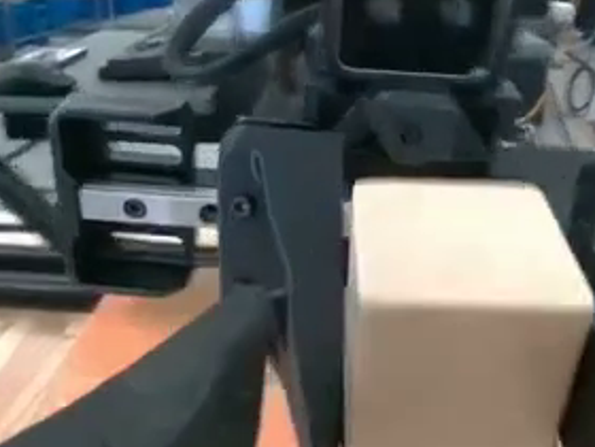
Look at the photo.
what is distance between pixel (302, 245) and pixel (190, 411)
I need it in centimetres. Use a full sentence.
distance from pixel (302, 245) to pixel (190, 411) is roughly 8.3 centimetres

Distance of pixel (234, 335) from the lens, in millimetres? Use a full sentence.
The distance between the lens and pixel (234, 335) is 90 millimetres.

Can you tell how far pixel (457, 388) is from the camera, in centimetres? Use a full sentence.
In this image, the depth of pixel (457, 388) is roughly 8.8 centimetres.

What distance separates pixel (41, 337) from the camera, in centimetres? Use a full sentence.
The range from the camera to pixel (41, 337) is 53.3 centimetres.

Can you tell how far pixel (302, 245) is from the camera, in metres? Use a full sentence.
The camera is separated from pixel (302, 245) by 0.153 metres.

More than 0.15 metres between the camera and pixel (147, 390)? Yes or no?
No

